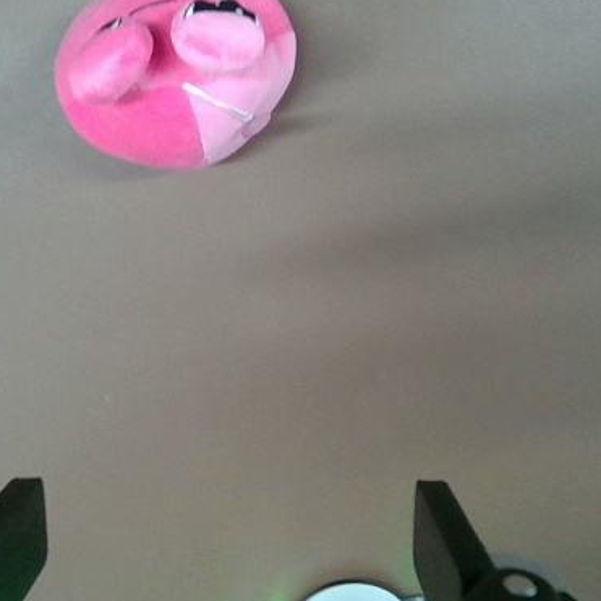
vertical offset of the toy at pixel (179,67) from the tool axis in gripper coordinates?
Go 0.180 meters up.
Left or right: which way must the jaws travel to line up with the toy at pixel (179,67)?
left
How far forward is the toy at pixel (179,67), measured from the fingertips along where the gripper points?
About 0.260 meters along the axis.
